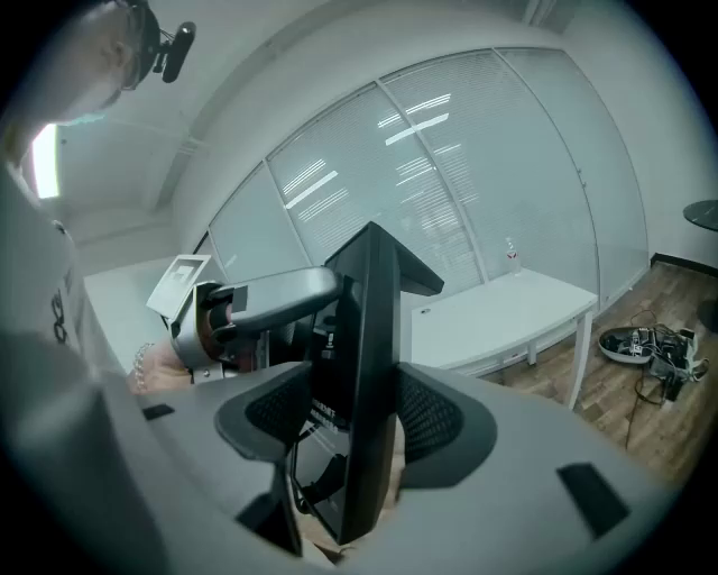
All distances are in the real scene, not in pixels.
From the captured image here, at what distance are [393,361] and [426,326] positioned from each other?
0.862 m

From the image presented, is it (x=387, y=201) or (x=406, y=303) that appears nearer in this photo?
(x=387, y=201)

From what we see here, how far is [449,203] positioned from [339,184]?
748 millimetres

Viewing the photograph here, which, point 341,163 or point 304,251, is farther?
point 304,251

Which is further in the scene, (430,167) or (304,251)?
(304,251)

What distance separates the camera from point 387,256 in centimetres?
12.0

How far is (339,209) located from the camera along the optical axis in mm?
1131

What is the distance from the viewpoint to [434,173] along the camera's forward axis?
3.010 feet

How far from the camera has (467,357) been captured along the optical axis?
1.731 feet

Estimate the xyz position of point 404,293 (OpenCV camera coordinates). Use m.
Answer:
(0.315, 0.071, 1.162)

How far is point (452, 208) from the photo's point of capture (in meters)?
0.949

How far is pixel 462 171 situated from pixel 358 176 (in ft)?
2.254

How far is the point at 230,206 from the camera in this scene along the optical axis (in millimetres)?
1375

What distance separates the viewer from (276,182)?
1190 mm

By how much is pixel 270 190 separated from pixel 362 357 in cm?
157.5

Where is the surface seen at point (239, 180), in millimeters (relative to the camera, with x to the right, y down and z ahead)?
(-1135, -978, 1256)

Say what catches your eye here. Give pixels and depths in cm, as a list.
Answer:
- small bottle [511,257]: 80.4 cm

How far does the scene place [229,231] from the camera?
1.452 m
